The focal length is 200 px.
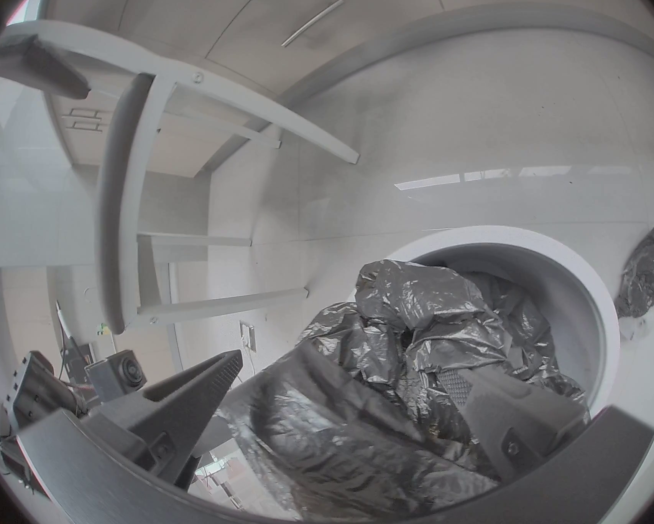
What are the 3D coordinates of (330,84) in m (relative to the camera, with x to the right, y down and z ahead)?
(0.009, -0.518, 0.454)

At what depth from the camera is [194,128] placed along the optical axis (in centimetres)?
51.3

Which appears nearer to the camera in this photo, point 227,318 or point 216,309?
point 216,309

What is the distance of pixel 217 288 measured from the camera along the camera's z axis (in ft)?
3.134

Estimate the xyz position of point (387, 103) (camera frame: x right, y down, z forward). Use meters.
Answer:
(0.137, -0.357, 0.360)

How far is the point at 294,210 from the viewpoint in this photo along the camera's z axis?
0.559m

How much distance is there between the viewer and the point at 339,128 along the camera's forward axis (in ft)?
1.461

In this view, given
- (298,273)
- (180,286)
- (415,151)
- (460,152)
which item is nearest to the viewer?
(460,152)

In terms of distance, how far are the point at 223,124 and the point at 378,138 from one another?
423 millimetres

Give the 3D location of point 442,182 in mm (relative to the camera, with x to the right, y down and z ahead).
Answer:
(212, -143, 313)

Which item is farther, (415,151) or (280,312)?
(280,312)

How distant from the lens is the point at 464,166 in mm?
284

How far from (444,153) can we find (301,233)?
0.397 m

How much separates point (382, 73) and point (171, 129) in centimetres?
68.4

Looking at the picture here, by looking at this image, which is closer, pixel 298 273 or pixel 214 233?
pixel 298 273

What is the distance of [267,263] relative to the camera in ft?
2.152

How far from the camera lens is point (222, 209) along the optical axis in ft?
2.886

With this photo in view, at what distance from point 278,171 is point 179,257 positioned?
2.460 ft

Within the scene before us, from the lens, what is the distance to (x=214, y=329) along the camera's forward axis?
3.373 ft

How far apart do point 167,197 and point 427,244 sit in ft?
3.887

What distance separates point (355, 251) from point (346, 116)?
34.7 centimetres

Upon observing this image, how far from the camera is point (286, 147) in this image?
1.884 ft

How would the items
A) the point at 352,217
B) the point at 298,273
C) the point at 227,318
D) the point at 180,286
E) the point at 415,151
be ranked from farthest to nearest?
the point at 180,286 → the point at 227,318 → the point at 298,273 → the point at 352,217 → the point at 415,151
